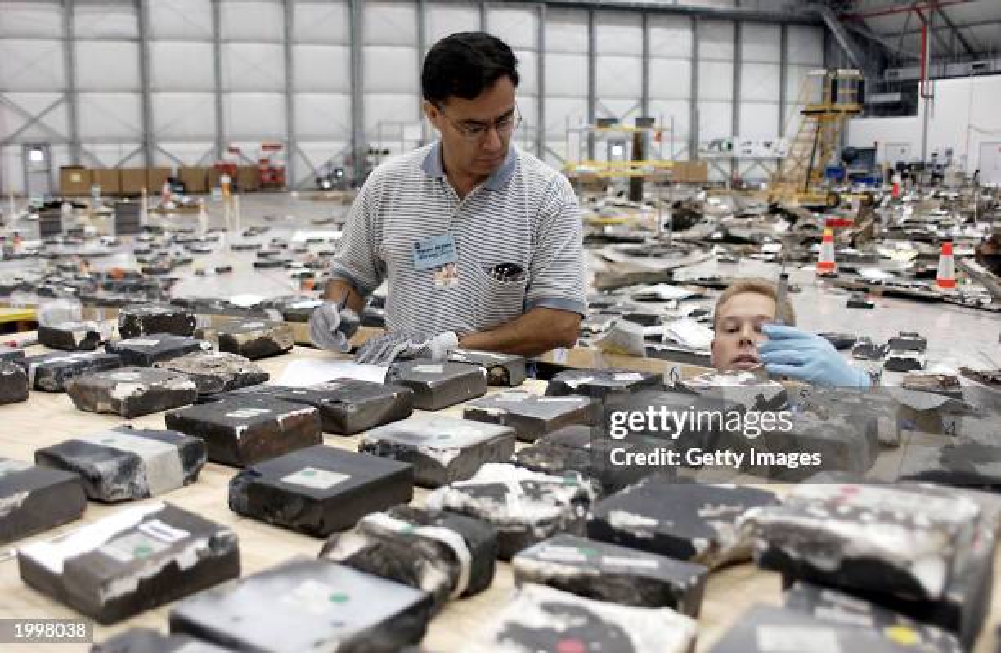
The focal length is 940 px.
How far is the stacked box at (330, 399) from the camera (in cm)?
173.1
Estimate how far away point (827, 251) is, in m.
7.547
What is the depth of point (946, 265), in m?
6.609
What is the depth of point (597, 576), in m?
1.006
